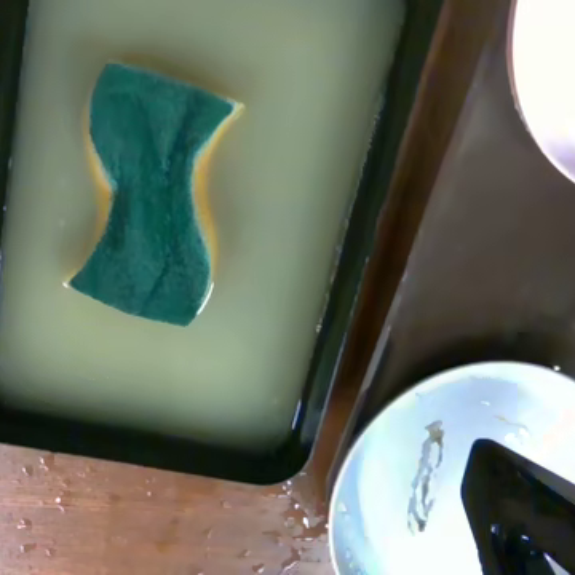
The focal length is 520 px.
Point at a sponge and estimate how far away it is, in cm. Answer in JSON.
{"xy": [158, 118], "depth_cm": 24.9}
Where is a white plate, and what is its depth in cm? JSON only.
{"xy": [507, 401], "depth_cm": 31.2}
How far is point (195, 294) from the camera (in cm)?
27.1
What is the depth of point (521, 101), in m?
0.261
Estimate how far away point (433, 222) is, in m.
0.291
